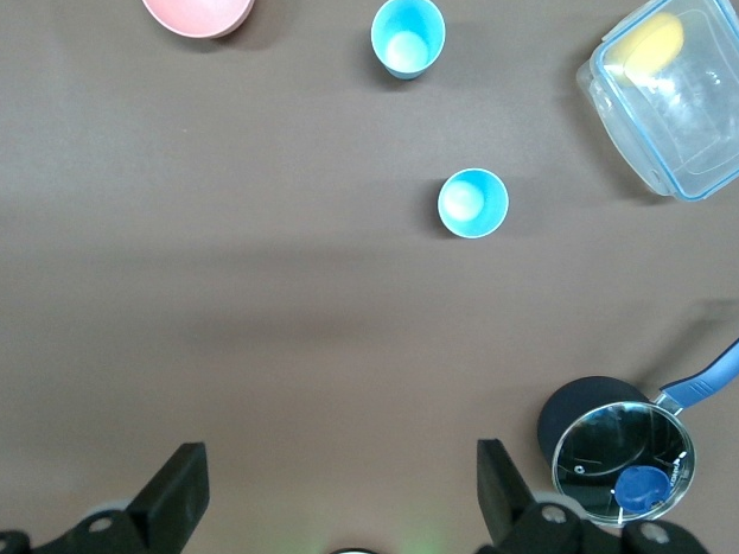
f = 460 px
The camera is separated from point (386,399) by 64.8 centimeters.
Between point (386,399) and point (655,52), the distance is 52.4 centimeters.
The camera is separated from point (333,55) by 56.0 centimeters.
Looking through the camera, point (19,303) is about 65.5 centimeters away.
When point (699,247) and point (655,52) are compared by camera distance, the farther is point (699,247).
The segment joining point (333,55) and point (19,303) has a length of 56.0 centimeters.
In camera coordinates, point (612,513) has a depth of 55.7 centimeters.
